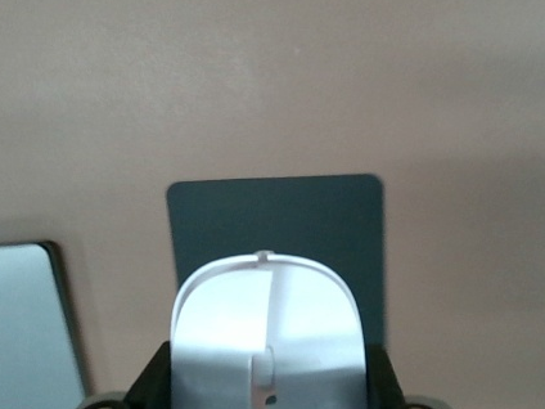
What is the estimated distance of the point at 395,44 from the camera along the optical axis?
1.105 feet

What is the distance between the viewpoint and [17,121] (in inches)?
15.28

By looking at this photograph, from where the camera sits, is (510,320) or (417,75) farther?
(510,320)

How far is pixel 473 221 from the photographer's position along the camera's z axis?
360 mm

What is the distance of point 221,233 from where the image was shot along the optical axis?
0.387 metres

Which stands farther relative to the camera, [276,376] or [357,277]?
[357,277]

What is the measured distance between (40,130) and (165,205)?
11.0cm

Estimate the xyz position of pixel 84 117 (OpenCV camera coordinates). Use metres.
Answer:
(-0.140, -0.065, 0.380)

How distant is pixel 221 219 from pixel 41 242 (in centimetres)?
14.6

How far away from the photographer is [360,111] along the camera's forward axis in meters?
0.351

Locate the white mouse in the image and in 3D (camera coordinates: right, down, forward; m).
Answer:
(269,376), at (-0.001, 0.046, 0.134)

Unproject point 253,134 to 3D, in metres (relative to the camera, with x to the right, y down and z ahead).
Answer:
(-0.013, -0.051, 0.366)

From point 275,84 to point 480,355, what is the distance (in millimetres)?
263

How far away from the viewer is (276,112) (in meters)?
0.360

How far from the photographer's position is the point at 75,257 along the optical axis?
1.347 ft

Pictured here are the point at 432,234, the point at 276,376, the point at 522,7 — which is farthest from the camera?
the point at 432,234

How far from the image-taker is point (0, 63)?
0.379 meters

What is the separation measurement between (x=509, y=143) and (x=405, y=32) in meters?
0.108
